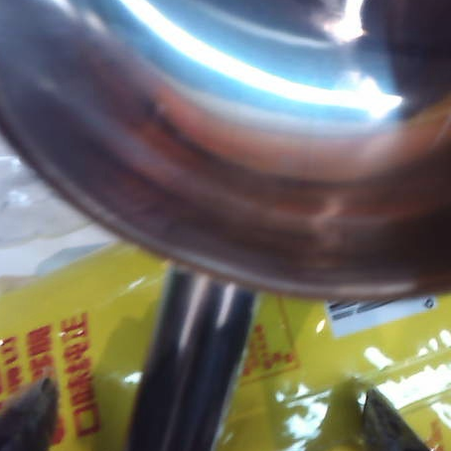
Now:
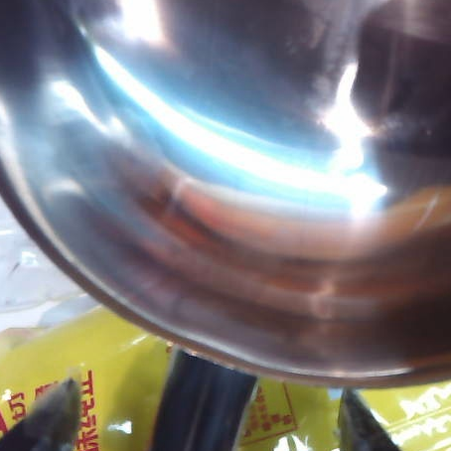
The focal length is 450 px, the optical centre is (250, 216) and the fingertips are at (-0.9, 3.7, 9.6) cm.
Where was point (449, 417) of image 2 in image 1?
out of view
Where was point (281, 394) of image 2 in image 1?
[282, 331]
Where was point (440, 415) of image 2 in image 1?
[449, 354]
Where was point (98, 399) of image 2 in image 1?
[93, 342]
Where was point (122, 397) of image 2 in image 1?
[118, 341]
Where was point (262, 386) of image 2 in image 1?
[262, 324]
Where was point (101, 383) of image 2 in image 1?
[96, 328]
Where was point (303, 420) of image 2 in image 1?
[305, 358]
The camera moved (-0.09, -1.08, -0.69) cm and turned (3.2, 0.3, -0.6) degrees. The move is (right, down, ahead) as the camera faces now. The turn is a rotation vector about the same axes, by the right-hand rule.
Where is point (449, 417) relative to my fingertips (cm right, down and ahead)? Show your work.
Match in image 1: out of view, so can't triangulate
Estimated depth ≈ 12.2 cm
Right of the camera = (x - centre x) × depth / focal length = (449 - 250) × 12.2 / 450 = 5.4 cm
Down from the camera = (y - centre y) × depth / focal length = (417 - 216) × 12.2 / 450 = 5.4 cm
Offset = (right, down, depth) - fingertips = (5.4, 5.4, 12.2) - (-0.9, 3.7, 9.6) = (6.3, 1.7, 2.6) cm
Between the fingers? no
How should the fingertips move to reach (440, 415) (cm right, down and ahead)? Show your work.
Match in image 1: (449, 354)
Lens distortion: small
Without the rotation = (449, 354) rotated by (-3.2, -0.3, 0.6) degrees = (448, 384)
Disparity in y = 384 - 415 = -31 px
Pixels from centre = 384 - 216 = 168 px
Depth = (focal length × move down - pixels from centre × move ahead) / disparity = (450 × (-1.08) - 168 × (-0.69)) / (-31) = (-486 - (-115.92)) / (-31) = -370.08 / (-31) = 11.9 cm
Right of the camera = (x - centre x) × depth / focal length = (440 - 250) × 11.9 / 450 = 5.0 cm
Down from the camera = (y - centre y) × depth / focal length = (415 - 216) × 11.9 / 450 = 5.3 cm
Offset = (right, down, depth) - fingertips = (5.0, 5.3, 11.9) - (-0.9, 3.7, 9.6) = (5.9, 1.6, 2.3) cm
Between the fingers? no
